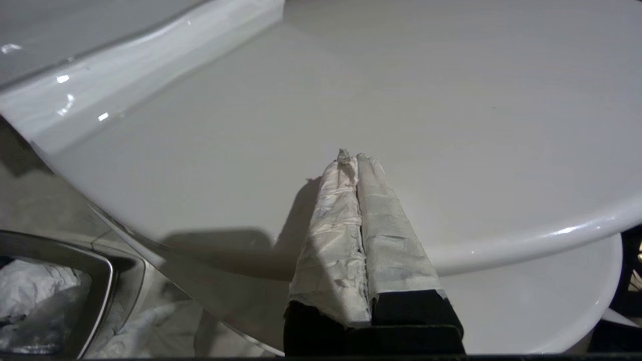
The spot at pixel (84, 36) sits 334 mm from the camera.
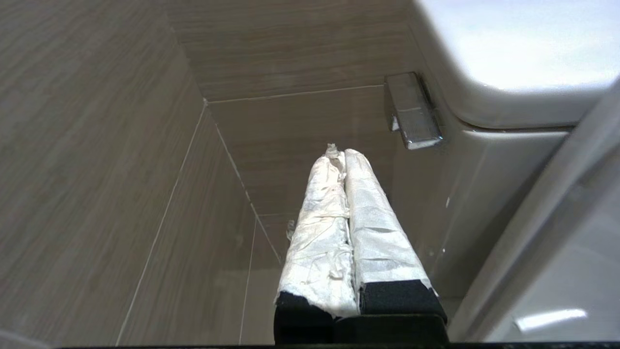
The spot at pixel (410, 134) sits 237 mm from the camera.
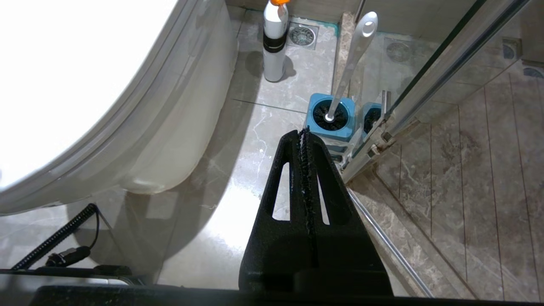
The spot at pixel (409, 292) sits 614 mm from the camera.
